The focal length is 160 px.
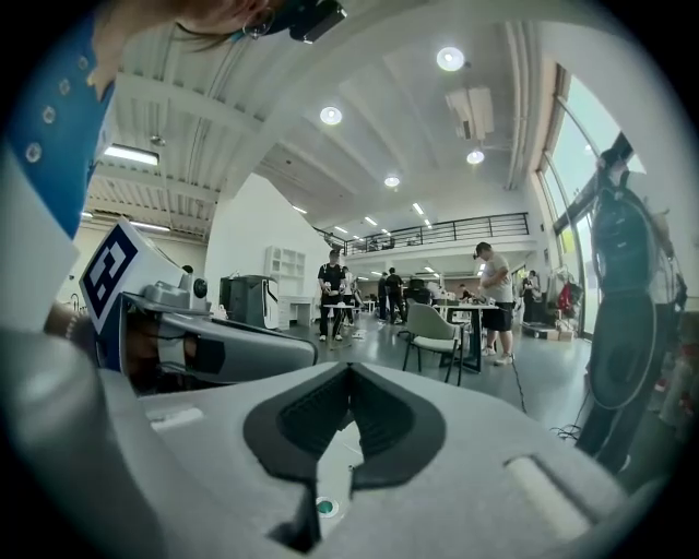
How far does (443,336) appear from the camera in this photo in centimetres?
114.4

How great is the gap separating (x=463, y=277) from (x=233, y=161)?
8511mm

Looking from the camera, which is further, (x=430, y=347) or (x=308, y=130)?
(x=308, y=130)

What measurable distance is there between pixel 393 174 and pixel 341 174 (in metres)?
2.06

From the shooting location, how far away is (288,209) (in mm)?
4032

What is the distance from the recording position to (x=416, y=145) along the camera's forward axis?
13.705 ft

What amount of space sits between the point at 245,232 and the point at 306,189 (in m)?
4.79

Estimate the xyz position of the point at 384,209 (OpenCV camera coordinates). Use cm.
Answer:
(149.5, -329.6, 705.0)

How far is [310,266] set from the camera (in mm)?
4569

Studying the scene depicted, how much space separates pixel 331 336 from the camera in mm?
3065

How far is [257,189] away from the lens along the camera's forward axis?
3.21 metres

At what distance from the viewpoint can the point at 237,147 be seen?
1487 mm

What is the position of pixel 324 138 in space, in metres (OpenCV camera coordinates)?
(-0.834, -4.392, 4.054)

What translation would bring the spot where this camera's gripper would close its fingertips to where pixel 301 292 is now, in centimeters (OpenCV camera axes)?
(-132.2, 23.3, 412.8)

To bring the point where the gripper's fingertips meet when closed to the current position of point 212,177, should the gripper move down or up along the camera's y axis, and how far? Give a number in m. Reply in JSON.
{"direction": "up", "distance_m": 1.753}

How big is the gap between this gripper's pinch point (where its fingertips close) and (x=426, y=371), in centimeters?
200.8

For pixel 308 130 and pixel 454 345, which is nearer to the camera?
pixel 454 345

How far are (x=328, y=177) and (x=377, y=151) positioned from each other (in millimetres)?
2284

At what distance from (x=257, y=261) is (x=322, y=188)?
5.14 m

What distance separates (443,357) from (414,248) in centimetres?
466.5

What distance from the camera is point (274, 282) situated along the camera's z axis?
2.53 m

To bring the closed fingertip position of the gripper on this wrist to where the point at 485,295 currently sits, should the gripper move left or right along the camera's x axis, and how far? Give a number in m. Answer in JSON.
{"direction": "right", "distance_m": 1.737}

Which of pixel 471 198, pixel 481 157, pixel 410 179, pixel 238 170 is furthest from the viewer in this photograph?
pixel 410 179

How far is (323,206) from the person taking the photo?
25.775ft

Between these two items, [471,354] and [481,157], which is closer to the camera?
[471,354]

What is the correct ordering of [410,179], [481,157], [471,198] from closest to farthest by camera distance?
1. [481,157]
2. [471,198]
3. [410,179]

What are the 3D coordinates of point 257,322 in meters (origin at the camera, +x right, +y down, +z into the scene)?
(-1.398, 0.610, 2.186)
